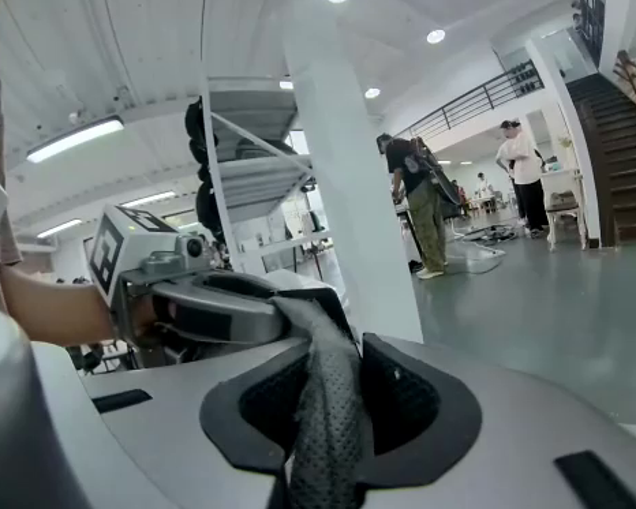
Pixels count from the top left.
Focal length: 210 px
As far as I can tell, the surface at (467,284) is 144 cm from the camera.
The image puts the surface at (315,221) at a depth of 615 cm.
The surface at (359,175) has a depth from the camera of 78 cm.
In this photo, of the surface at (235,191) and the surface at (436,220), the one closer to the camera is the surface at (235,191).
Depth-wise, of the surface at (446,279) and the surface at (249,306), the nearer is the surface at (249,306).
